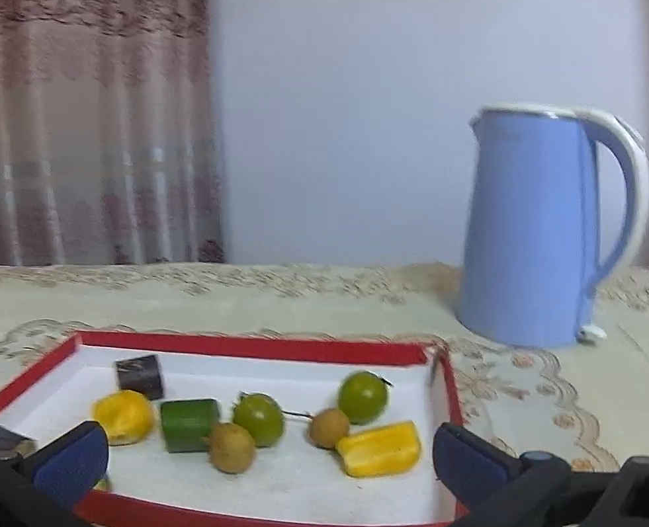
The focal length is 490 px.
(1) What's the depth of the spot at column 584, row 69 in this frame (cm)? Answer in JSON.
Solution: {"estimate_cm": 87.5}
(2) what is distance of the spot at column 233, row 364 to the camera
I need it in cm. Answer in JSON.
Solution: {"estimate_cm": 39.3}
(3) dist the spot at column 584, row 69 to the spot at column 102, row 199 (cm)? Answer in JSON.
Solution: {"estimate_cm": 117.1}
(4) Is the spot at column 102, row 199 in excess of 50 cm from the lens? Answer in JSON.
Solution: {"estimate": true}
